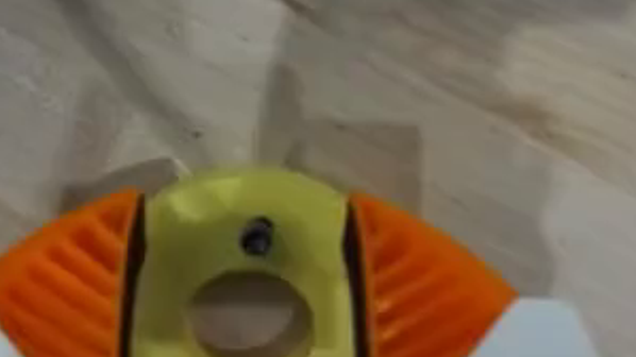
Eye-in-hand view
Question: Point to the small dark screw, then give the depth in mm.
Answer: (x=256, y=236), 210mm

